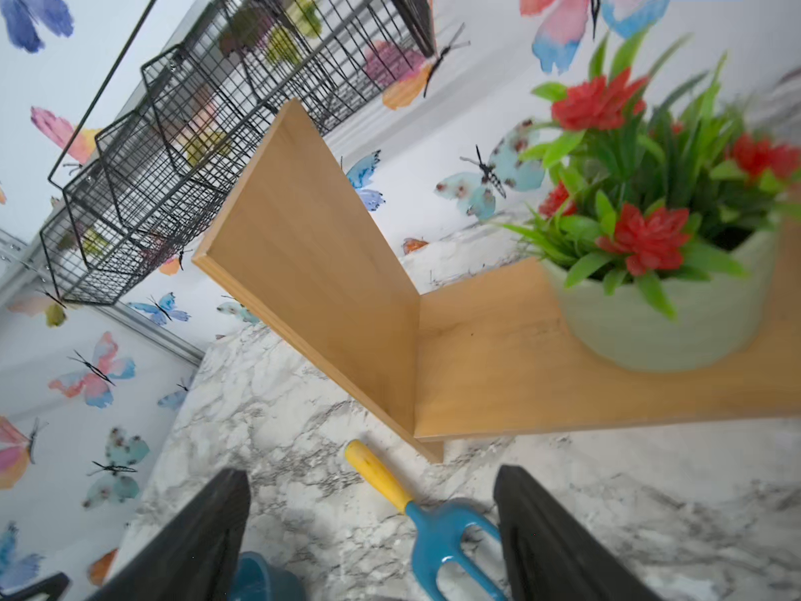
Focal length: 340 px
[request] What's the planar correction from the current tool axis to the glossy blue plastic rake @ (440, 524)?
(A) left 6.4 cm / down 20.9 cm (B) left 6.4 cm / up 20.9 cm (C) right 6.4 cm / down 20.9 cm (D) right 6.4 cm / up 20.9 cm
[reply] (C)
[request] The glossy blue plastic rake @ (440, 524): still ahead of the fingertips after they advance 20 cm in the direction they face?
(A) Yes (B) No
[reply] (B)
